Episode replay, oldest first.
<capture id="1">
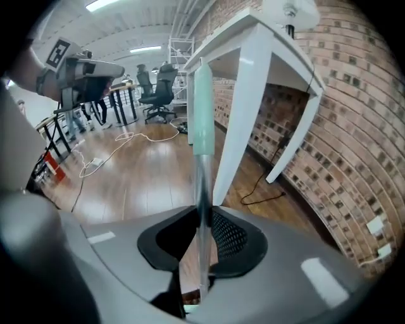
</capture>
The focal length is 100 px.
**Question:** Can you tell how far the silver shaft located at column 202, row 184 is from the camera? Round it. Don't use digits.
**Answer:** four inches

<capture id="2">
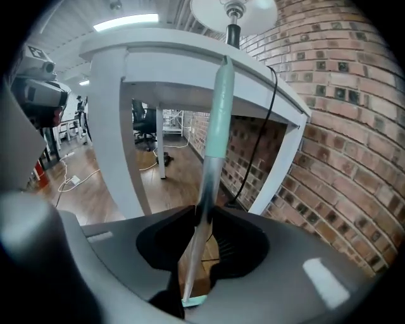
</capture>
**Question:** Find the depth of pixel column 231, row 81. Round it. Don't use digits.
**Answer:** three inches

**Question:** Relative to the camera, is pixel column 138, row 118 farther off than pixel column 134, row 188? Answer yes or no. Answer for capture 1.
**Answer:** yes

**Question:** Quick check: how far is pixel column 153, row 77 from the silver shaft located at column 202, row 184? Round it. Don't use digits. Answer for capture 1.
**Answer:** one hundred eighty inches

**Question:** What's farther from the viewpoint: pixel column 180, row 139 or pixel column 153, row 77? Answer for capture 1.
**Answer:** pixel column 153, row 77

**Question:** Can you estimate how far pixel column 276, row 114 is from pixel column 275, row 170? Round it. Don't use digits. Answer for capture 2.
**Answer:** nine inches

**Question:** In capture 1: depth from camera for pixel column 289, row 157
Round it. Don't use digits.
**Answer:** nineteen inches

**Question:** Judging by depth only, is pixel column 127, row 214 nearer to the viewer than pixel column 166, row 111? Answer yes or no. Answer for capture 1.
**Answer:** yes

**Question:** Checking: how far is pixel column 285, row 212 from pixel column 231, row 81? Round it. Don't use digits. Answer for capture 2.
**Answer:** twenty-three inches

